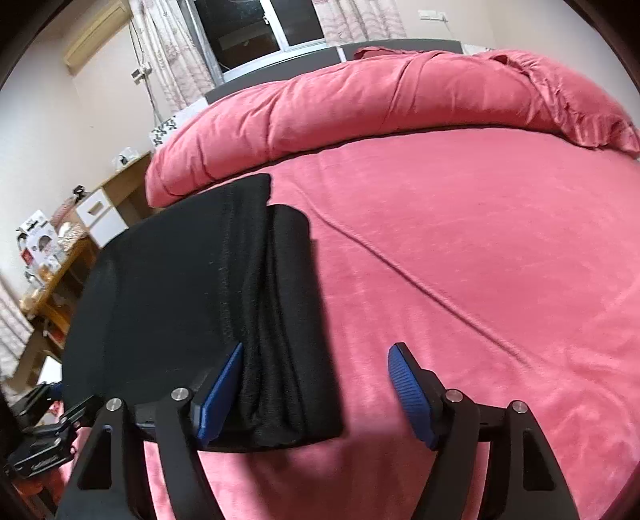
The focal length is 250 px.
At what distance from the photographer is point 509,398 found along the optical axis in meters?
0.095

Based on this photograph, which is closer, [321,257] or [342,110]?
[321,257]

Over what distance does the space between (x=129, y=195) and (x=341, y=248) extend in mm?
2346

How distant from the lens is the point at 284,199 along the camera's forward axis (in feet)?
1.096

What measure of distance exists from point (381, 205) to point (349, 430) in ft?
0.700

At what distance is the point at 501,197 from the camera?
204mm

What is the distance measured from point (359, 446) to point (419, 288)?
113 millimetres

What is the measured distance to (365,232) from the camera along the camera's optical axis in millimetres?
223

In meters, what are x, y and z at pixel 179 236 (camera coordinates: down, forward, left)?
(-0.035, 0.179, 0.113)

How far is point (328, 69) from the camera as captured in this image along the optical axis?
419mm

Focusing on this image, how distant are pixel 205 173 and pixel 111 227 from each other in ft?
3.879

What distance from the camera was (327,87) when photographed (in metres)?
0.404

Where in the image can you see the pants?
[192,304]

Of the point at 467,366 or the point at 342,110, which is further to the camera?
the point at 342,110

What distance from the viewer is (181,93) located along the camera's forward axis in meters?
1.204

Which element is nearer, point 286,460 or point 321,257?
point 286,460

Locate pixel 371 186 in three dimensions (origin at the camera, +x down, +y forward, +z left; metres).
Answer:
(-0.114, 0.286, -0.067)

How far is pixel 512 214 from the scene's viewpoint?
183mm
